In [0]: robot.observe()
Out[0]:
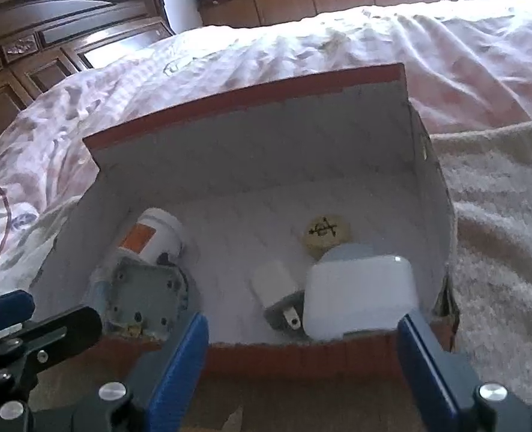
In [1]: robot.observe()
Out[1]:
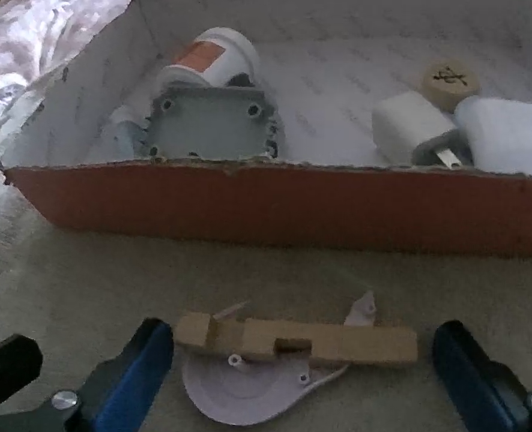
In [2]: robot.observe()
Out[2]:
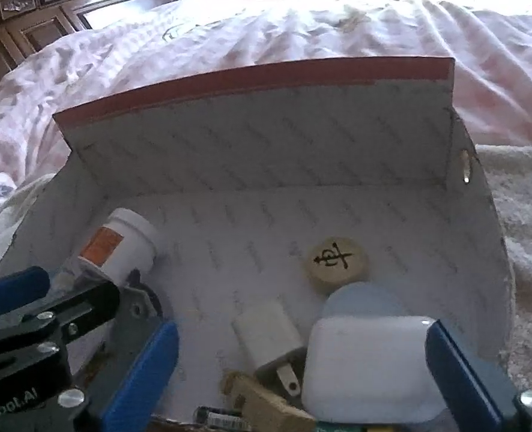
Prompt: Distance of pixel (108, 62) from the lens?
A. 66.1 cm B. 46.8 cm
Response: A

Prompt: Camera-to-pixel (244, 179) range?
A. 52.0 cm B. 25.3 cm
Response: B

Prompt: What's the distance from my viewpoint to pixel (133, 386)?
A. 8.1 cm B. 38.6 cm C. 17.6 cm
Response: A

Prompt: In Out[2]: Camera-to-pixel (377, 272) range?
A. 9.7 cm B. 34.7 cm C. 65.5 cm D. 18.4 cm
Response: D

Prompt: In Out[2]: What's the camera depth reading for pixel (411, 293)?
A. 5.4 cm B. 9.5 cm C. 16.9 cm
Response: C

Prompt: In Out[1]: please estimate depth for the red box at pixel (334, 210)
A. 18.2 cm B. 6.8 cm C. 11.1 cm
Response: C

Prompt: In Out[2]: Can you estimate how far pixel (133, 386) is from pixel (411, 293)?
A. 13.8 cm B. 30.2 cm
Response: A

